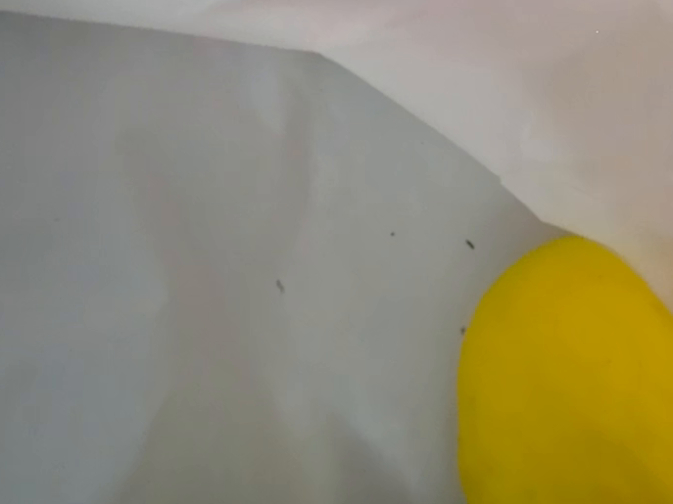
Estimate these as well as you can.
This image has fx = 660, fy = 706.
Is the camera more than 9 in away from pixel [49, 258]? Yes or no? no
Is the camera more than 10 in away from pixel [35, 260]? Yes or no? no
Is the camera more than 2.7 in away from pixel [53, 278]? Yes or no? yes
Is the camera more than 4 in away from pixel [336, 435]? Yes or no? yes
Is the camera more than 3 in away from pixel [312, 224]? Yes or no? yes
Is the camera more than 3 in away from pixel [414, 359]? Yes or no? yes
